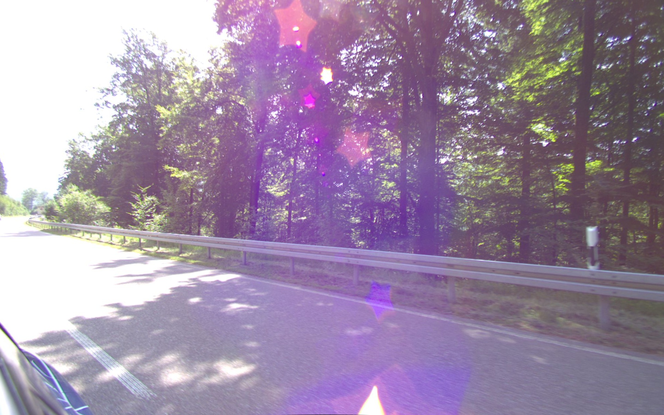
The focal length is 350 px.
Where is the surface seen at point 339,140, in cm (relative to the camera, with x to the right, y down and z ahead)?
(74, -368, 1980)

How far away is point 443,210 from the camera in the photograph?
2353 cm

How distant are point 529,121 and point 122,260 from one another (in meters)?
17.5

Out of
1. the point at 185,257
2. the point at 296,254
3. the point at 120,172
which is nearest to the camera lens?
the point at 296,254

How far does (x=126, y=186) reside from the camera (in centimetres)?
4842

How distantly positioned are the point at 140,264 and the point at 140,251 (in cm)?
397

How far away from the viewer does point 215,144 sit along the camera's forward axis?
3113cm

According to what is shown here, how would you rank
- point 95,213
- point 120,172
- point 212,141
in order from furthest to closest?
point 95,213
point 120,172
point 212,141

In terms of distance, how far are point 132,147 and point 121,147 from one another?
62.2 inches

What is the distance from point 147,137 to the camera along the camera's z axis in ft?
171

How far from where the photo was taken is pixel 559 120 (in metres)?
16.0

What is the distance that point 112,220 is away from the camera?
153 feet

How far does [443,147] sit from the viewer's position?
11.2m

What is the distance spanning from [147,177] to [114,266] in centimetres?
4662

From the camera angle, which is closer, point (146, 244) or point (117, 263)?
point (117, 263)

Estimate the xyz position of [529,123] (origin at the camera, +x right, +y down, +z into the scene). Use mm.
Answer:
(9691, -3866, 16514)

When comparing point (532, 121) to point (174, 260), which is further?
point (532, 121)

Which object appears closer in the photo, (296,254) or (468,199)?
(296,254)

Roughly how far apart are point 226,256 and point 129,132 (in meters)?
48.4

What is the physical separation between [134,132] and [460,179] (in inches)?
1843

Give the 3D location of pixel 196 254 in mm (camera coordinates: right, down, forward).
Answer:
(-4827, 1710, 12739)

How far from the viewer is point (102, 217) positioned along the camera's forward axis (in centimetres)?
4708

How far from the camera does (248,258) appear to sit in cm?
1181
